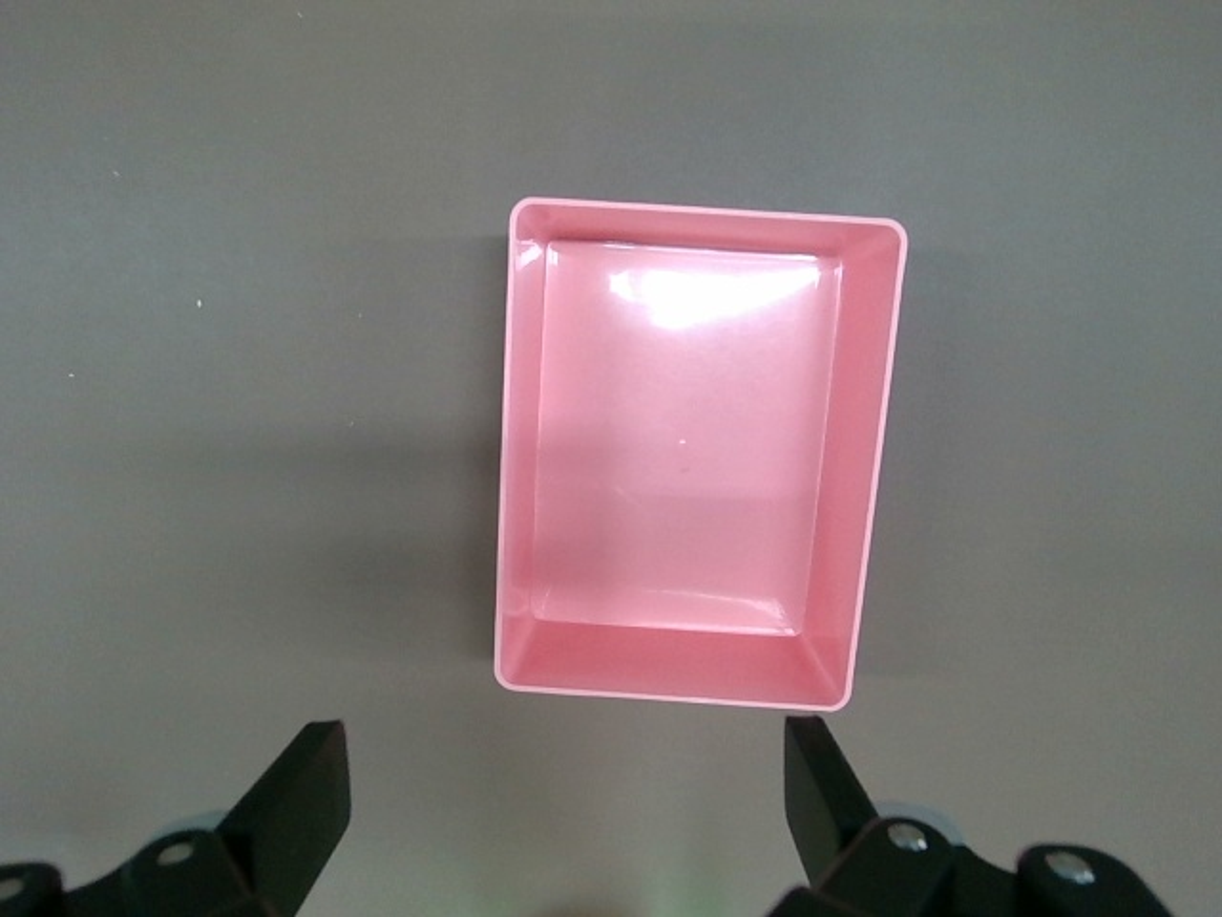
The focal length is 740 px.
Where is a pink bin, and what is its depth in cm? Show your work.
Position in the image: (516, 440)
Edges: (504, 444), (879, 467)
Size in the image = √((879 − 504)² + (467 − 444)²) = 376 px
Actual size ≈ 24.4 cm
Depth = focal length × actual size ÷ size in the image = 740 × 24.4 ÷ 376 = 48.0 cm
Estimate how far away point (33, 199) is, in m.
0.55
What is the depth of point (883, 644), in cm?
59.1
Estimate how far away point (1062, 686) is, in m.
0.59
